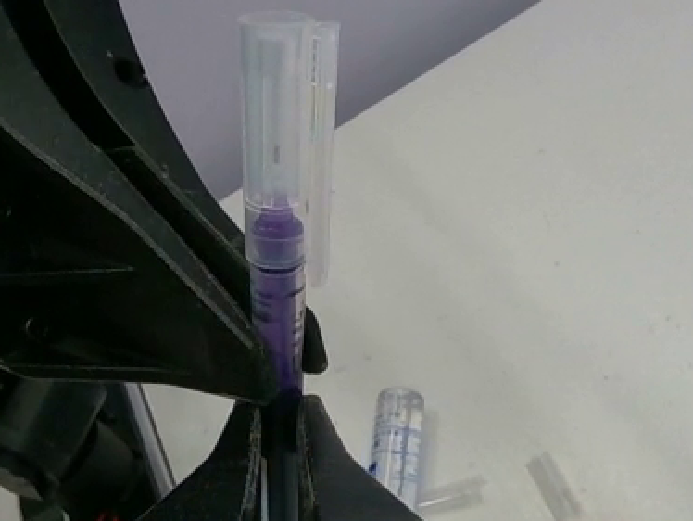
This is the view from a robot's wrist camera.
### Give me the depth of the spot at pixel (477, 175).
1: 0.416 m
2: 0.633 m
2

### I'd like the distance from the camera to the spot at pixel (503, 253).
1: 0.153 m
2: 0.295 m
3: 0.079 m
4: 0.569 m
4

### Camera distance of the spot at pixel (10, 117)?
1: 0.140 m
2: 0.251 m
1

